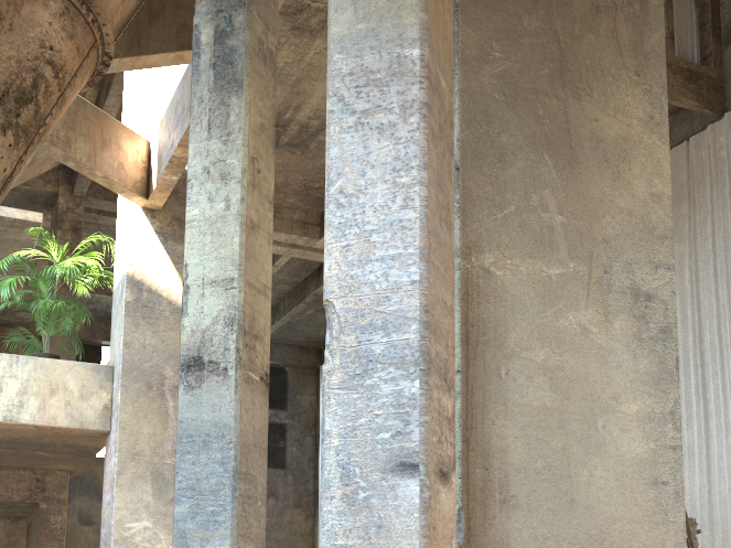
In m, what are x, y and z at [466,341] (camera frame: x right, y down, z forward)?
(0.39, 0.26, 3.73)

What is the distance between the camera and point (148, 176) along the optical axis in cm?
1065

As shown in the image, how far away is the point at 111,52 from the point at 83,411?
4.80 metres

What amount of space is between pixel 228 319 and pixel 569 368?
1.61 metres

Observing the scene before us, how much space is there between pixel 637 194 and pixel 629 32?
76 cm

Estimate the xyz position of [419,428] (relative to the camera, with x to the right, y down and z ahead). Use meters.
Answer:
(0.15, 0.43, 2.68)

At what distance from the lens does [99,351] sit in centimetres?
2692

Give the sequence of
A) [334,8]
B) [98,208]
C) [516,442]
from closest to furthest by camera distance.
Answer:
[334,8] → [516,442] → [98,208]

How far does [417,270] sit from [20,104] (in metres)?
3.76

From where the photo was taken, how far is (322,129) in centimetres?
1686

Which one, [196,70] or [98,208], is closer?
[196,70]

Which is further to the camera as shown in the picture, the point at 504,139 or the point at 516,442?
the point at 504,139

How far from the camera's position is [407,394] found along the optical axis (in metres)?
2.72

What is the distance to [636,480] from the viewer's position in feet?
12.7

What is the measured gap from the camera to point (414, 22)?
10.2 ft

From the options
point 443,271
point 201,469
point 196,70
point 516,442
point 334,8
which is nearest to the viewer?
point 443,271

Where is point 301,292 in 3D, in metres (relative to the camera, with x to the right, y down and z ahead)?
(-1.54, 0.47, 23.73)

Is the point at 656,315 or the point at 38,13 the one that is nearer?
the point at 656,315

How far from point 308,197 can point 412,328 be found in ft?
54.8

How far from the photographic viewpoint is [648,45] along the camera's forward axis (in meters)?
4.61

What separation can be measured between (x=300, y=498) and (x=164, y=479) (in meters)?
18.5

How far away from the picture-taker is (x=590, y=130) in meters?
4.31

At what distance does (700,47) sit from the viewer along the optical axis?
15551mm
